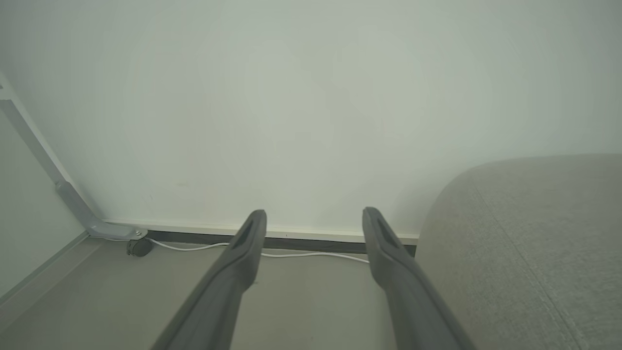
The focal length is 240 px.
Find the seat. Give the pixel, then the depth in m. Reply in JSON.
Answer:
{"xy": [534, 243], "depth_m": 0.194}

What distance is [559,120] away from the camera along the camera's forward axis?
390 millimetres

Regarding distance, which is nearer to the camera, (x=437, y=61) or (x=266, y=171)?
(x=437, y=61)

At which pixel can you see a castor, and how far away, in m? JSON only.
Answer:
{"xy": [138, 245], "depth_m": 0.718}

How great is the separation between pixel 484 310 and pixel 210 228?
26.20 inches

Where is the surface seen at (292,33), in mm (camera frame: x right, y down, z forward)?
(-28, -266, 395)

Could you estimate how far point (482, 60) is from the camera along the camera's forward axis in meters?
0.366

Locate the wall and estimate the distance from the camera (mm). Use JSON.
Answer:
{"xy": [311, 97], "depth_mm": 449}

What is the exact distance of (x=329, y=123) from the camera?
1.545 feet

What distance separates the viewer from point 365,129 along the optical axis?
0.464 metres

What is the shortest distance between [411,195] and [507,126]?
20.9 centimetres

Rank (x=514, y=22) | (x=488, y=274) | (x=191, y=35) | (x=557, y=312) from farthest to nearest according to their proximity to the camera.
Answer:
(x=191, y=35), (x=514, y=22), (x=488, y=274), (x=557, y=312)

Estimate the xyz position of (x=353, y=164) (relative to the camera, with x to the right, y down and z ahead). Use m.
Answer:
(0.092, -0.063, 0.512)

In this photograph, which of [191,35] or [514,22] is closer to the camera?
[514,22]

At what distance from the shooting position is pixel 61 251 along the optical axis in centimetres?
67.8

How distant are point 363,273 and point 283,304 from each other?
0.207 m

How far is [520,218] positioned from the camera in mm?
218

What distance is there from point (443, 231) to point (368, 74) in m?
0.283

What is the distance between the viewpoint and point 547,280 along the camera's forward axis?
0.168m

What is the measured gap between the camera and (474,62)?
370 mm
